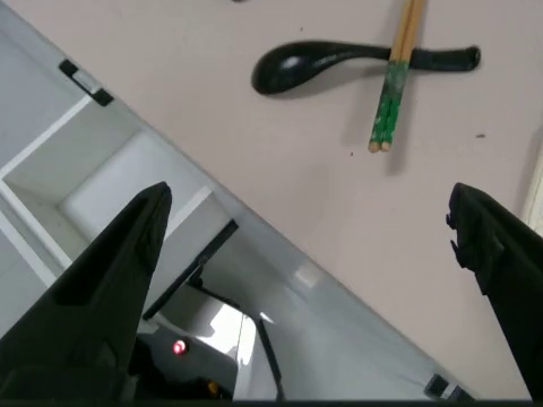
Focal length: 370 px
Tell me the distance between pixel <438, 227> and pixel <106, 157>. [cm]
72.8

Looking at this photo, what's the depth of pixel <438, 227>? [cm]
22.9

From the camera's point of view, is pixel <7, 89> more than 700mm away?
yes

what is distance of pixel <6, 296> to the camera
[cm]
115.4

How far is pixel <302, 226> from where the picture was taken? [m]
0.243

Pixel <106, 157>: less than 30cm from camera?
no

